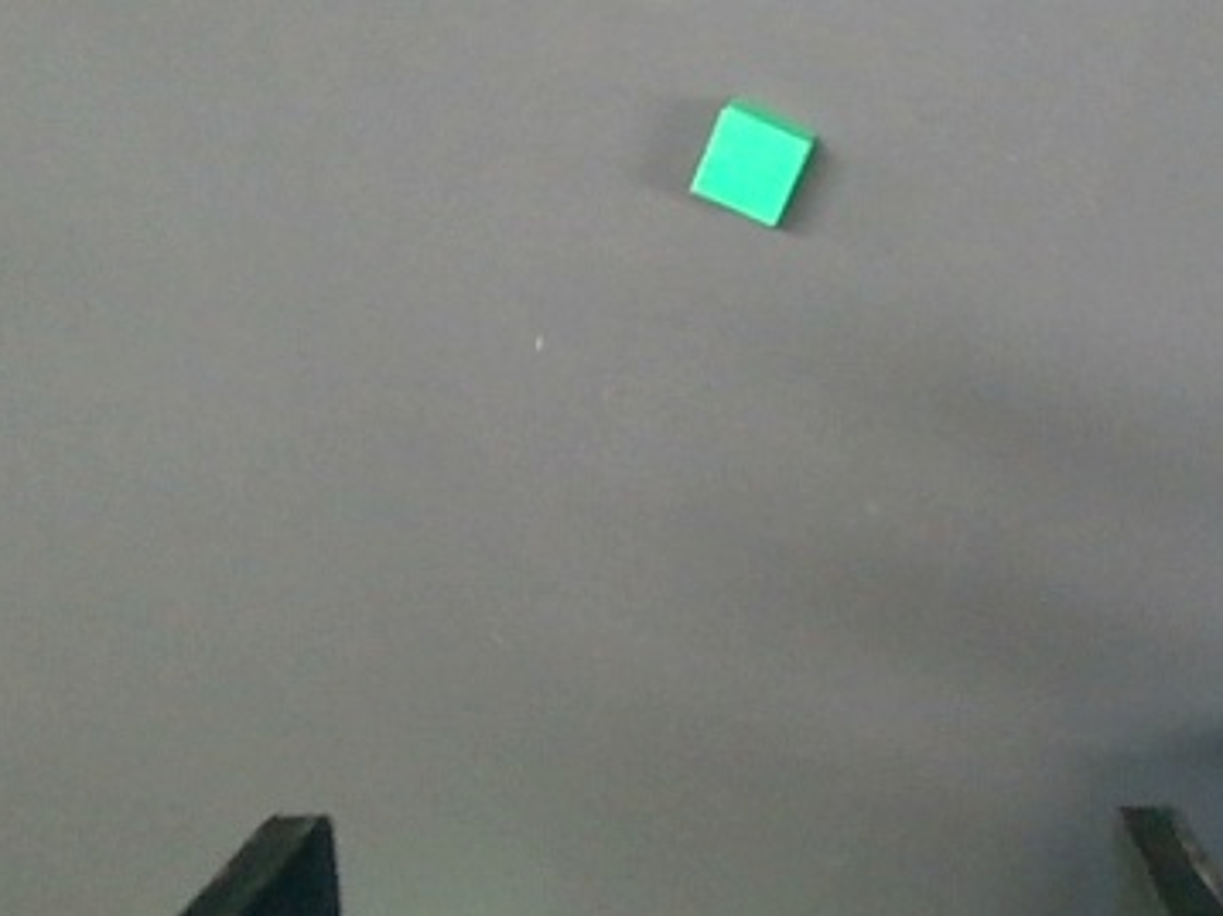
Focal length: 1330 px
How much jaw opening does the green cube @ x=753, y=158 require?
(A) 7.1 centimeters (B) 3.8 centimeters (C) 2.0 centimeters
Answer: (B) 3.8 centimeters
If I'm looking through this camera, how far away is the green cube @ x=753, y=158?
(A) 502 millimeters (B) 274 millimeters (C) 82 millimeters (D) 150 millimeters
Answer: (A) 502 millimeters
